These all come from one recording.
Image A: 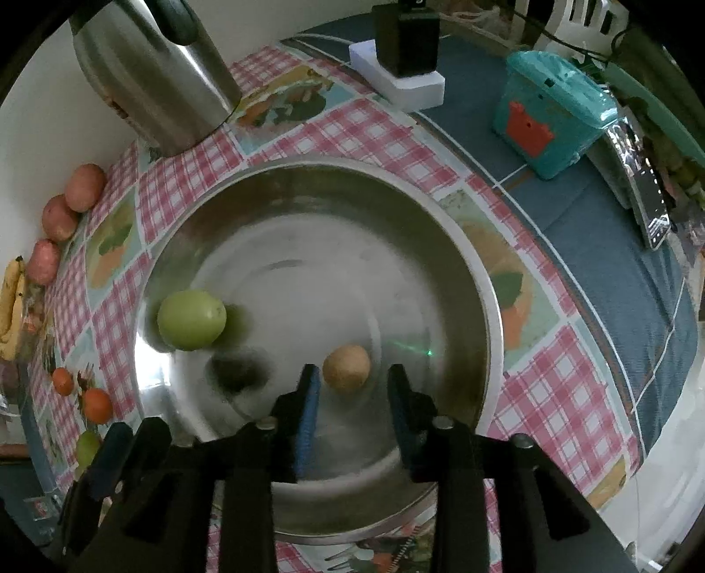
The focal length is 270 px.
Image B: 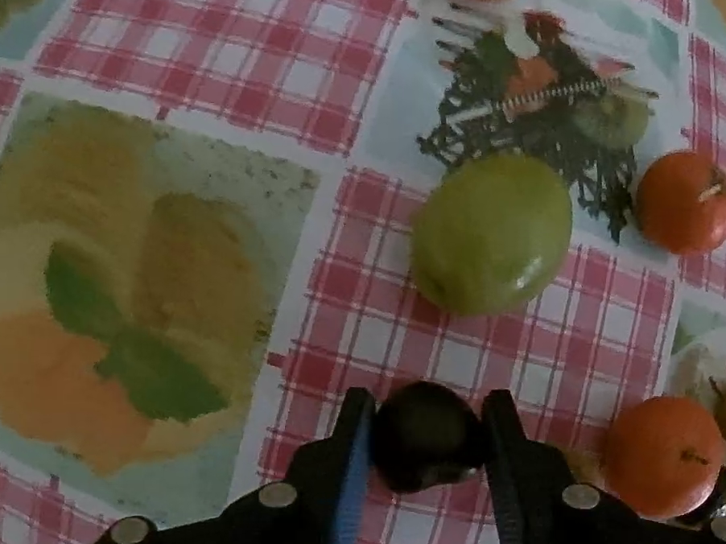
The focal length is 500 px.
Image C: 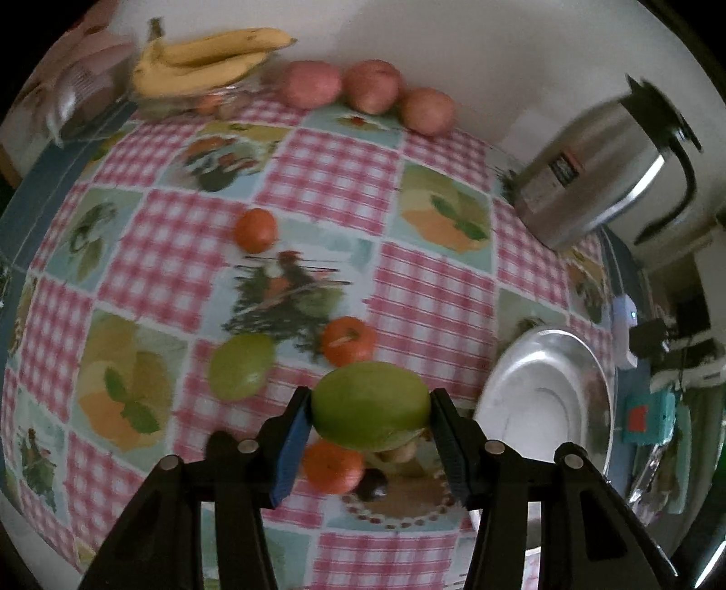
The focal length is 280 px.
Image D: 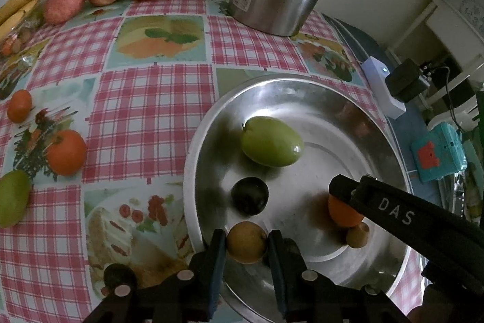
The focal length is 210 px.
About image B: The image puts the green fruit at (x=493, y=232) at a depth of 0.12 meters.
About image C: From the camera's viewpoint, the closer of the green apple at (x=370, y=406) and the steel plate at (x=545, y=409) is the green apple.
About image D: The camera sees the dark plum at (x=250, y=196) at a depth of 0.15 meters.
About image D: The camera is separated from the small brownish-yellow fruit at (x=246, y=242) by 0.11 meters.
